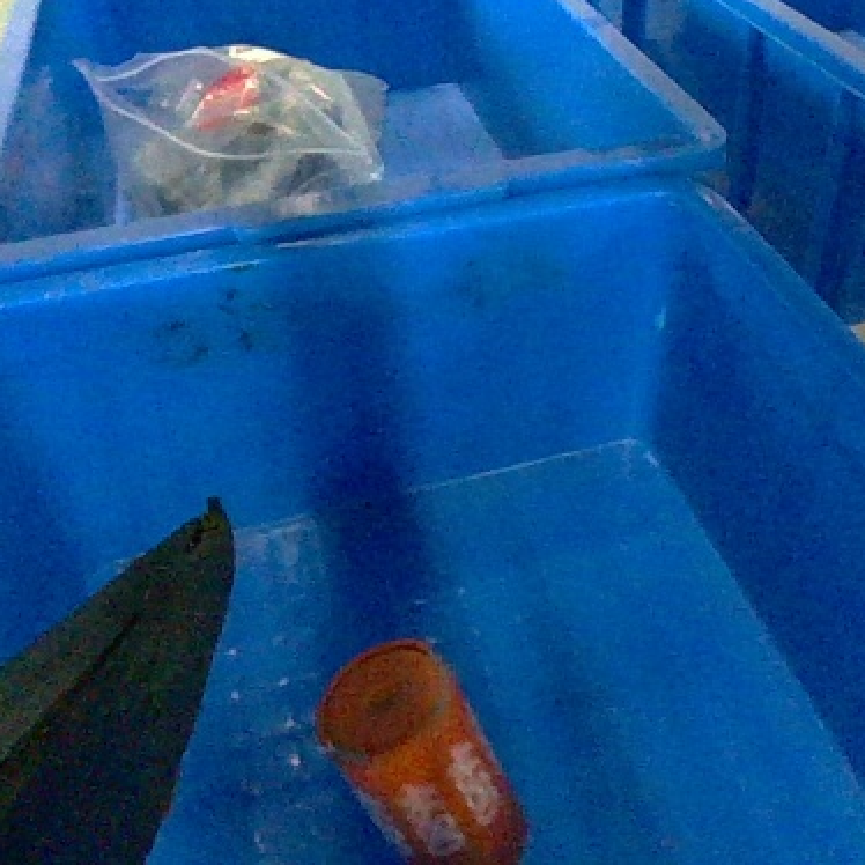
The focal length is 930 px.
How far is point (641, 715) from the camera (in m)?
0.386
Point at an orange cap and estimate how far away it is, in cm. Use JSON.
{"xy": [417, 757], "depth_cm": 27.8}
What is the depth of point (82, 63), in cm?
62.6
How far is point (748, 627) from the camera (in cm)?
41.5
